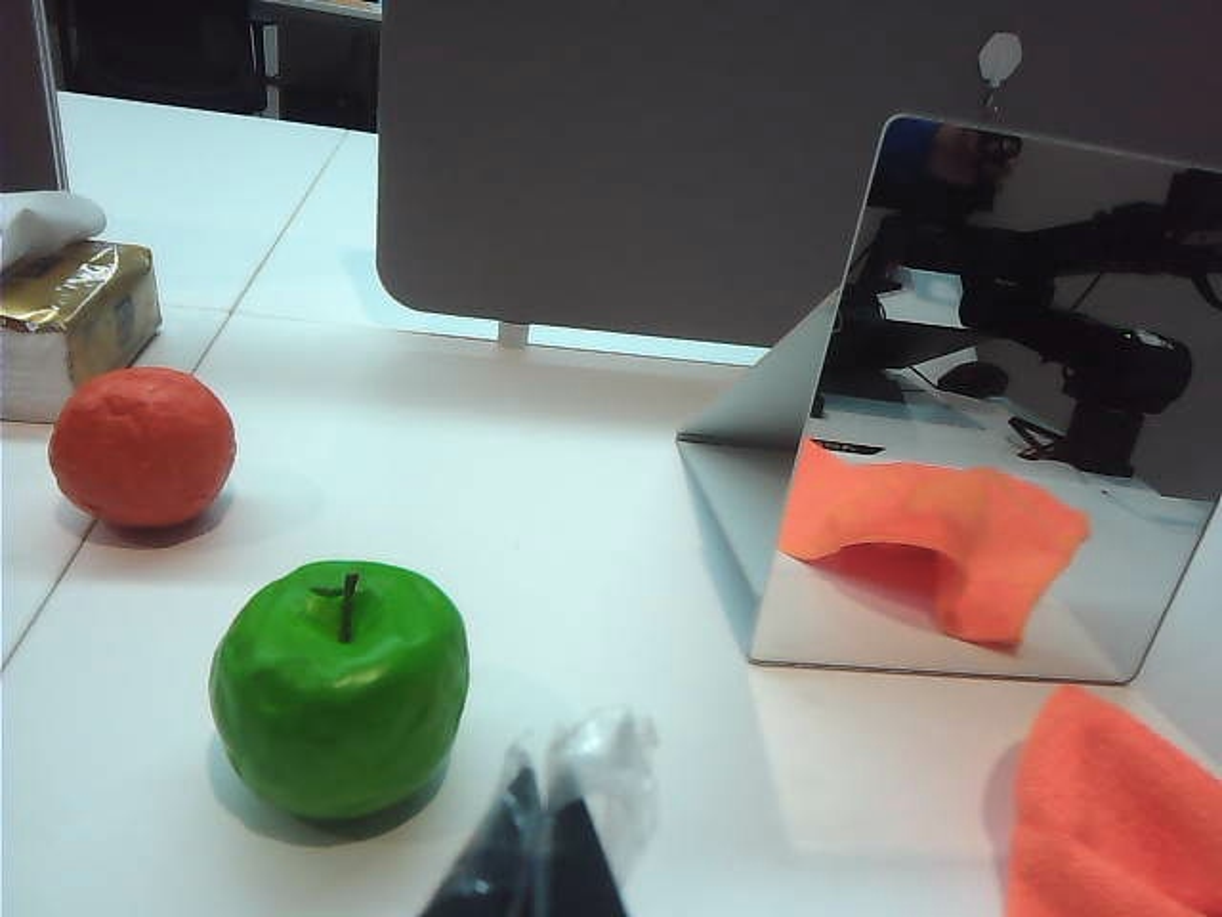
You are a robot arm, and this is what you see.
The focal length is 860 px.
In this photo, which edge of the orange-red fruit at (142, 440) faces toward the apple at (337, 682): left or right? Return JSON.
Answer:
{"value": "right"}
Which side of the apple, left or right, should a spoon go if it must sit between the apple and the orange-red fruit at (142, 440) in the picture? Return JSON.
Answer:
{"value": "left"}
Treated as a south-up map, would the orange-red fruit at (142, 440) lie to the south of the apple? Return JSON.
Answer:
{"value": "yes"}
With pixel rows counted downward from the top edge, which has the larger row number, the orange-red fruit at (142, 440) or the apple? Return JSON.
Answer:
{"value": "the apple"}
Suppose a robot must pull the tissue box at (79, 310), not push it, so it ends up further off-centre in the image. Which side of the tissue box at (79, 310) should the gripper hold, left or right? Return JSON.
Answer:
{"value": "left"}
